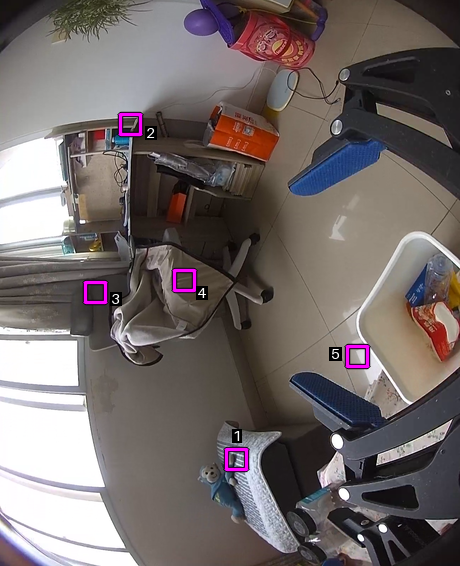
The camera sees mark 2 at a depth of 34.1in.
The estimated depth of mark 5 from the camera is 24.2in.
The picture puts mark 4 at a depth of 34.1in.
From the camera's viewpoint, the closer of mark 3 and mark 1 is mark 1.
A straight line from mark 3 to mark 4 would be 31.1in long.
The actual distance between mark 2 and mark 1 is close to 64.8in.
